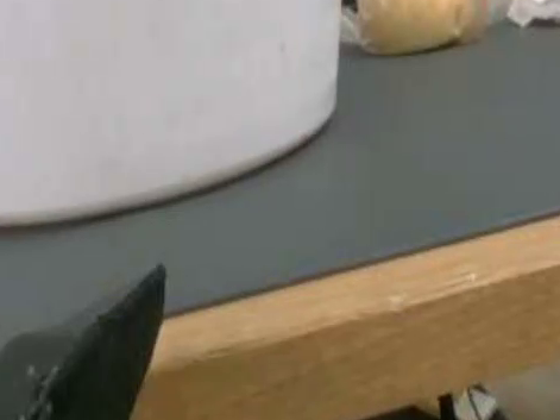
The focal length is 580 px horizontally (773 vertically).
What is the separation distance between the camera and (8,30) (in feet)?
0.587

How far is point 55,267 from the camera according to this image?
18.0 centimetres

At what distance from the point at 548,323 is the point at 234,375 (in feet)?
0.269

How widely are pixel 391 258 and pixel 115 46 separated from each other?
0.314 ft

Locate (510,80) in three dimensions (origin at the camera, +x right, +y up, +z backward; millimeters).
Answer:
(120, 51, -296)

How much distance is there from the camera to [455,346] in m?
0.142

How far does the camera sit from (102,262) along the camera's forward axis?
0.178 metres

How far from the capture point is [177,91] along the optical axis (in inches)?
7.72

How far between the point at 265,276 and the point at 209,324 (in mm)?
20

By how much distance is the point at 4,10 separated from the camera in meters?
0.177

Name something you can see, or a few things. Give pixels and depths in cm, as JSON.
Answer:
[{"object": "white bowl", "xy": [83, 35], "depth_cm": 18.1}]

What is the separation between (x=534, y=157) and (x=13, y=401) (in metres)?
0.174

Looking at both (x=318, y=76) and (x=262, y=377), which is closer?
(x=262, y=377)

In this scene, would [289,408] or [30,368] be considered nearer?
[30,368]

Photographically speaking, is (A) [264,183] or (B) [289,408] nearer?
(B) [289,408]

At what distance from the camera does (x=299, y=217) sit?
0.606 feet

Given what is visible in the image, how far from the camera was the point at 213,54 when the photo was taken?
0.198m

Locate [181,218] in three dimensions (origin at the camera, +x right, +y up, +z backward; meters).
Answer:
(-0.032, -0.003, -0.198)
